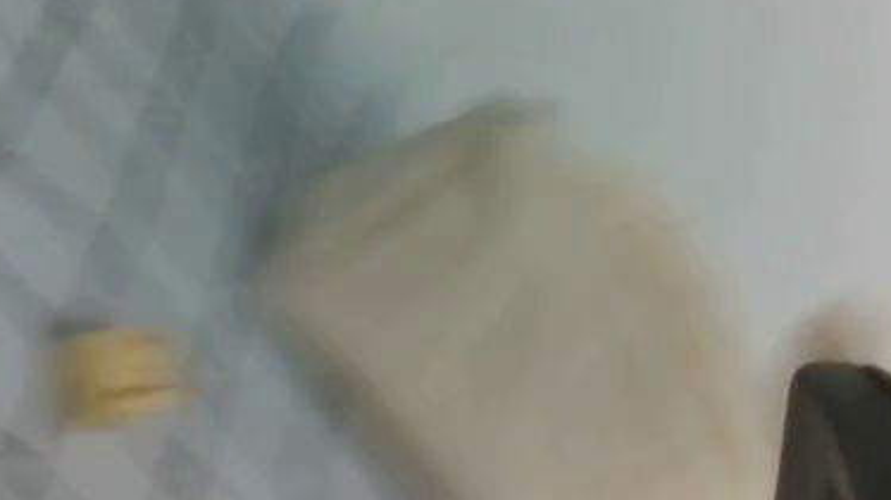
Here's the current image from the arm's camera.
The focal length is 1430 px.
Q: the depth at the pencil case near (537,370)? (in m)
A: 0.46
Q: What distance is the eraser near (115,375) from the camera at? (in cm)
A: 36
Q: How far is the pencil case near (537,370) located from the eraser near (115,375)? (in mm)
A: 156
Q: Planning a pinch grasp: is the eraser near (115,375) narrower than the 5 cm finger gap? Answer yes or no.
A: Yes.
